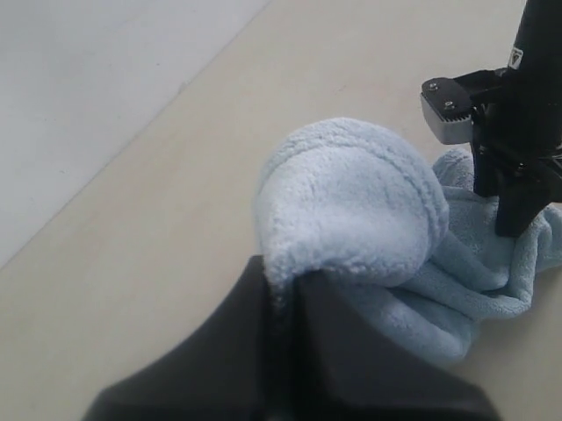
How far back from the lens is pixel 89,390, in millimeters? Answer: Approx. 482 mm.
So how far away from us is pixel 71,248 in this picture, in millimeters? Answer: Approx. 600 mm.
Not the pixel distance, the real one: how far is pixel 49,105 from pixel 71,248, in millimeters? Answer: Approx. 194 mm.
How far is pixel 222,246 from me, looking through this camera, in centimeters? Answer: Approx. 53.4 cm.
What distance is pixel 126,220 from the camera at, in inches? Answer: Approx. 23.6 in.
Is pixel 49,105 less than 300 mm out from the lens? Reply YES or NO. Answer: NO.
